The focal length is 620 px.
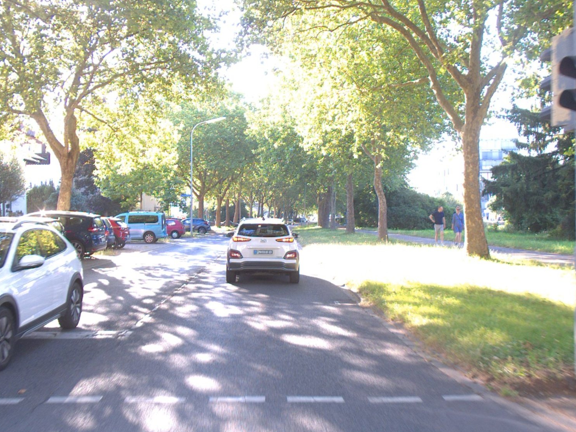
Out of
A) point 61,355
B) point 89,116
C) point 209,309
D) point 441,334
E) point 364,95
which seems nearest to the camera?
point 61,355

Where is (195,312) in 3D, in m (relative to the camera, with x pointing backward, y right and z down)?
(-10.35, -1.53, 1.53)

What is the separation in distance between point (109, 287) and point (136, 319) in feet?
15.2

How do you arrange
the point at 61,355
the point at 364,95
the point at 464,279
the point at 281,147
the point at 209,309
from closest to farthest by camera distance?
the point at 61,355
the point at 209,309
the point at 464,279
the point at 364,95
the point at 281,147

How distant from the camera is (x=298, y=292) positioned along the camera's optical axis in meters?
13.6

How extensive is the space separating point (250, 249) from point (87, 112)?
18651 mm

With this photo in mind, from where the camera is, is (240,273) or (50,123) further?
(50,123)

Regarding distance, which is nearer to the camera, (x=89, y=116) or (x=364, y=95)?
(x=364, y=95)

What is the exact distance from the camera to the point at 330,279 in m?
16.6

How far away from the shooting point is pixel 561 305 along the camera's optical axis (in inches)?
376

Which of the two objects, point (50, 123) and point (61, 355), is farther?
point (50, 123)

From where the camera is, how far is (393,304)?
411 inches

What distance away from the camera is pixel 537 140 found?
43.2 m

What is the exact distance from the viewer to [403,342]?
25.5 feet

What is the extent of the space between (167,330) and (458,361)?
3.99 metres

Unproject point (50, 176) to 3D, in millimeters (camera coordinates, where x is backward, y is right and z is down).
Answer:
(-59669, -22962, -3603)

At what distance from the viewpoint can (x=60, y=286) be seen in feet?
26.7

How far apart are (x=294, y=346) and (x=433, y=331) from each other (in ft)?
6.08

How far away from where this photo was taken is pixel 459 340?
7.43 meters

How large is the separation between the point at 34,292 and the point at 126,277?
30.7 feet

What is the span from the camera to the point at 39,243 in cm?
790

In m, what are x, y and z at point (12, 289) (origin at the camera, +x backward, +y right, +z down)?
(-6.58, -2.95, 0.75)

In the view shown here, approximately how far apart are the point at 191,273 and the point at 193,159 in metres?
46.1
